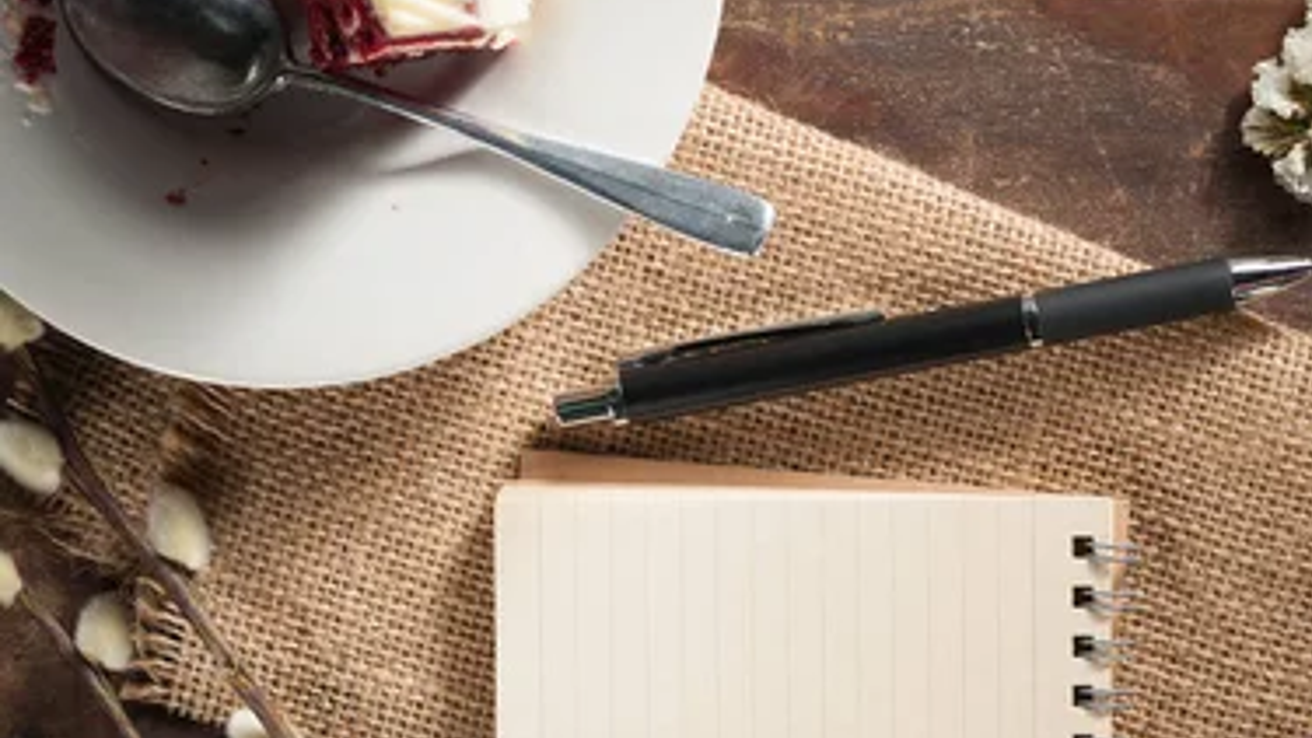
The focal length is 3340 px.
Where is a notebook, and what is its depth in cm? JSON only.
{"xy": [802, 683], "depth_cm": 61.4}
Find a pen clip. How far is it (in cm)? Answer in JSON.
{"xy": [750, 337], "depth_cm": 61.8}
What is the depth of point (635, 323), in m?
0.623
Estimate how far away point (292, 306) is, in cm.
58.1
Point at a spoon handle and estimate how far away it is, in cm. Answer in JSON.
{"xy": [586, 169], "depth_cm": 57.8}
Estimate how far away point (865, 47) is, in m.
0.627
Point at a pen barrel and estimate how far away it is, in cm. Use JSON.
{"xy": [820, 362], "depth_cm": 61.0}
